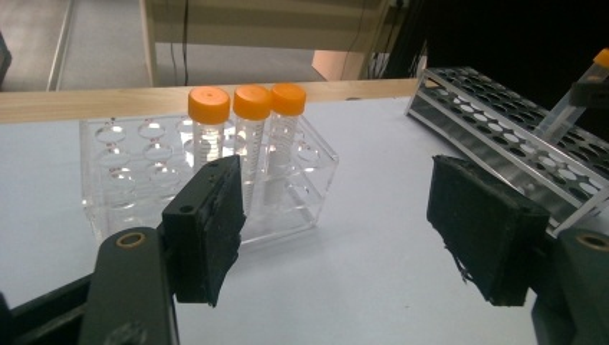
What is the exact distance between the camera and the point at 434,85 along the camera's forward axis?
1.522ft

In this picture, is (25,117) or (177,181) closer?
(177,181)

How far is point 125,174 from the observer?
0.574ft

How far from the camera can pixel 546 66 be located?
951 millimetres

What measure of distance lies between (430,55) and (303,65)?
1.138 metres

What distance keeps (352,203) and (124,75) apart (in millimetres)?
1845

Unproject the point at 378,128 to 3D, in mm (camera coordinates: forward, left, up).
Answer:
(420, -100, 59)

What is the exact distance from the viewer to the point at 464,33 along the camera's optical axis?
121.6cm

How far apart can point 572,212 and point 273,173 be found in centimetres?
31.6

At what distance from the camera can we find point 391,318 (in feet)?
0.713

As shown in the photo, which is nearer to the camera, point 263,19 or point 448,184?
point 448,184

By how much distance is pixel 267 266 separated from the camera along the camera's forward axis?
22.9cm

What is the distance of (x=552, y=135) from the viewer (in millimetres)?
336

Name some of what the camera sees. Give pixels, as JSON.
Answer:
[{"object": "clear rack", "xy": [164, 176]}]

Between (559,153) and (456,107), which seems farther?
(456,107)

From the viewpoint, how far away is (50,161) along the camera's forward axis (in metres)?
0.263

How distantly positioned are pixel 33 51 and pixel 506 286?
2.364 meters

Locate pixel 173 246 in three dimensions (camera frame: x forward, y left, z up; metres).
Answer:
(0.072, 0.030, -0.017)
